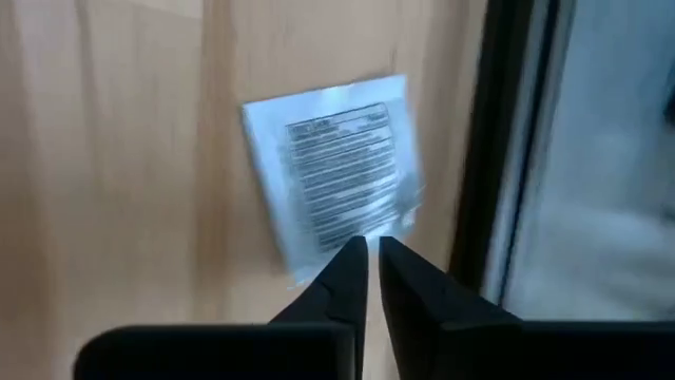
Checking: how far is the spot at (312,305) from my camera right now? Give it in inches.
2.5

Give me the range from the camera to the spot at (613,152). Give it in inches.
7.1

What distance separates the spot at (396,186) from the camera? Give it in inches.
4.7

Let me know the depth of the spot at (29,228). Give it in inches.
3.1

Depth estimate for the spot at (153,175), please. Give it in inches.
3.5

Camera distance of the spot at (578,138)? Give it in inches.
6.4

